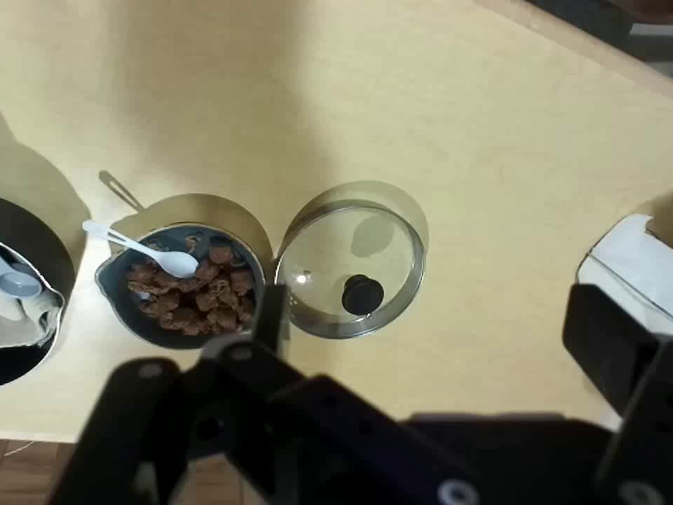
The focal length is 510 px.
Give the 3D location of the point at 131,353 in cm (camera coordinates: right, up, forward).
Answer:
(-27.6, -13.6, 69.0)

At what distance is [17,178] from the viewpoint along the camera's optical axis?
547 millimetres

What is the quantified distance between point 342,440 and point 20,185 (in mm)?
588

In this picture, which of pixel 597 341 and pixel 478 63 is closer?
pixel 597 341

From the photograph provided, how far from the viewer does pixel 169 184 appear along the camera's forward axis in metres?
0.59

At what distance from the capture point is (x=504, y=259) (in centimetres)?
77.5

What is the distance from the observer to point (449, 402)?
90.8 centimetres

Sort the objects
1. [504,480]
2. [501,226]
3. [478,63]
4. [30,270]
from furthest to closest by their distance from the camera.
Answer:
1. [501,226]
2. [478,63]
3. [30,270]
4. [504,480]

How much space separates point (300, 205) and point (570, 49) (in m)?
0.38

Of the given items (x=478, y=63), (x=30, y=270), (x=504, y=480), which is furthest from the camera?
(x=478, y=63)

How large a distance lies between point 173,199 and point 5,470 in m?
1.58

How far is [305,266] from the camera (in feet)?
2.27

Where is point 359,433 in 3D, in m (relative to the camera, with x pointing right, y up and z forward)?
(0.004, -0.030, 0.084)

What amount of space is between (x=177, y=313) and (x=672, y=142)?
0.73 metres

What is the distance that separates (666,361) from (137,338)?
0.67 meters

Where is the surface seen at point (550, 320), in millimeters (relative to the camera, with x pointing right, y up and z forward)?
(361, -114, 869)

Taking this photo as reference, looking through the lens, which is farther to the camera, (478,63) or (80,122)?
(478,63)

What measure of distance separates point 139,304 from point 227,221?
0.15 meters

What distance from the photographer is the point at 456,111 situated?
63.3 cm

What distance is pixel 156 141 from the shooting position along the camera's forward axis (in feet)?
1.85

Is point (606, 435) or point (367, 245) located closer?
point (606, 435)

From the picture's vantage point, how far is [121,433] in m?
0.09

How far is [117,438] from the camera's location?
88 mm
